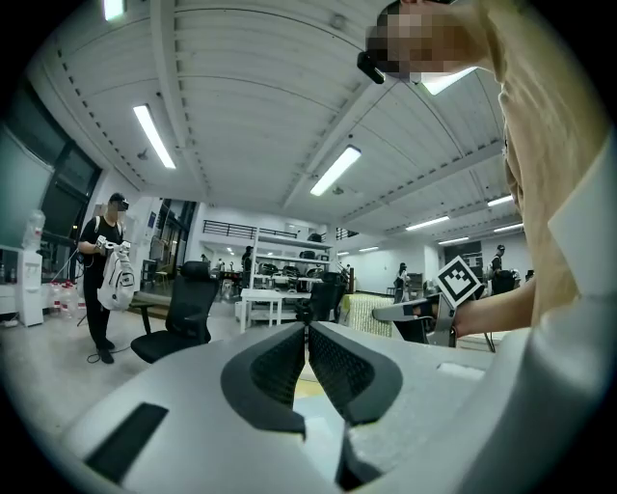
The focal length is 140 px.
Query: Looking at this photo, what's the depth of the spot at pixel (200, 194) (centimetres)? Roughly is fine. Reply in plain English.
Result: Seen from the camera, the spot at pixel (200, 194) lies at a depth of 320 cm.
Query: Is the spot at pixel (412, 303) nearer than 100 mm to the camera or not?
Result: no
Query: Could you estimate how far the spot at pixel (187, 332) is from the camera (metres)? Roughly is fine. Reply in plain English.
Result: The spot at pixel (187, 332) is at a depth of 1.06 m.
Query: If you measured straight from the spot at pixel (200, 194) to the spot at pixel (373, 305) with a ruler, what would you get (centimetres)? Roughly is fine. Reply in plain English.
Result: The segment joining the spot at pixel (200, 194) and the spot at pixel (373, 305) has a length of 448 cm.
